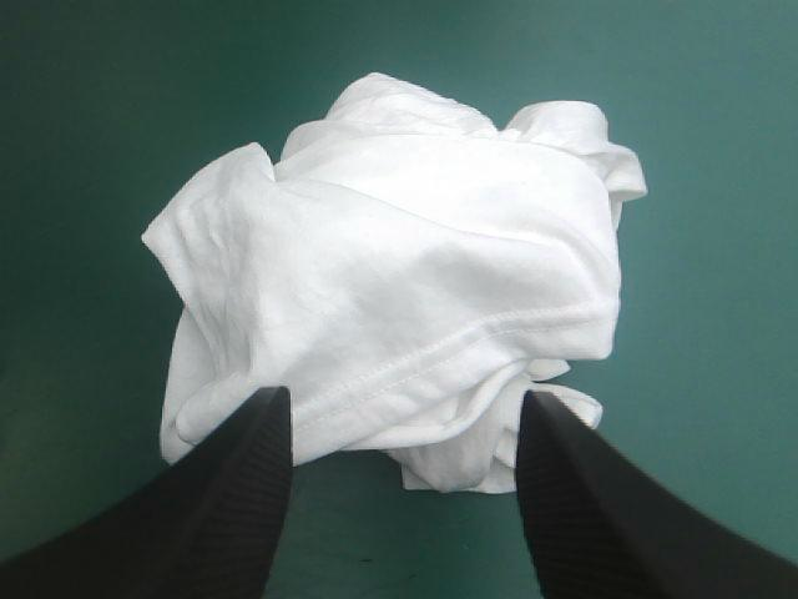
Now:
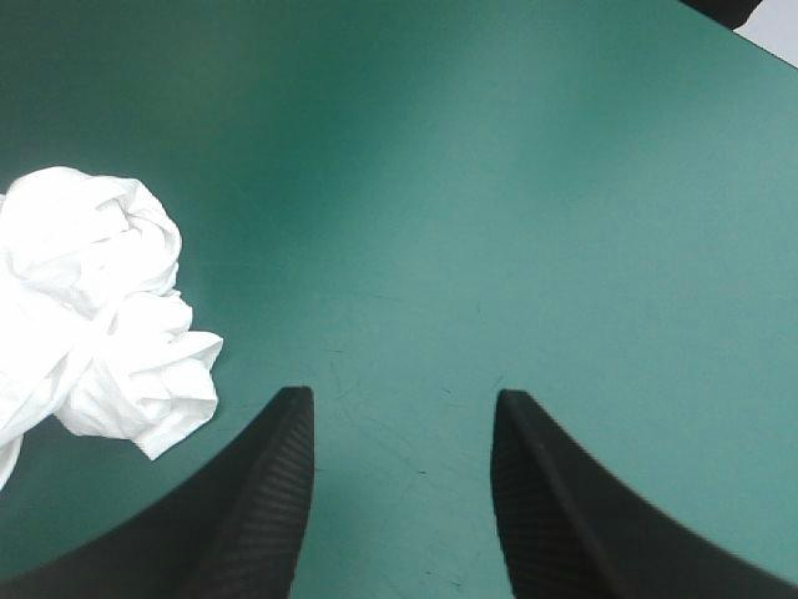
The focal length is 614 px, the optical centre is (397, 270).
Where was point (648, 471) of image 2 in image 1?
[638, 241]
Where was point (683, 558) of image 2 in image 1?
on the gripper
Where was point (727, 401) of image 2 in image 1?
[718, 115]
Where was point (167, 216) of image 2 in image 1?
out of view
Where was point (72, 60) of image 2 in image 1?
out of view
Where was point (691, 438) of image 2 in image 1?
[683, 180]
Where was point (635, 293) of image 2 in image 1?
[548, 29]
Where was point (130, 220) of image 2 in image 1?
out of view
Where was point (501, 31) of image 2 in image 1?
out of view
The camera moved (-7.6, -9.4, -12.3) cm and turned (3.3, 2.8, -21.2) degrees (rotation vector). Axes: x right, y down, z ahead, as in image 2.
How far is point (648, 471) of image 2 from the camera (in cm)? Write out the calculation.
Match in image 1: (638, 241)
Lens distortion: small
Without the rotation = (638, 241) rotated by (-3.3, -2.8, 21.2) degrees = (593, 358)
Disparity in y = 358 - 471 = -113 px
Pixels from centre = 358 - 270 = 88 px
Depth = (focal length × move down - pixels from centre × move ahead) / disparity = (614 × (-9.4) - 88 × (-12.3)) / (-113) = (-5771.6 - (-1082.4)) / (-113) = -4689.2 / (-113) = 41.5 cm
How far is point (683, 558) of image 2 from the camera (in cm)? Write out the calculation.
Match in image 1: it moves with the camera, so can't triangulate
Depth by eye ≈ 6.8 cm
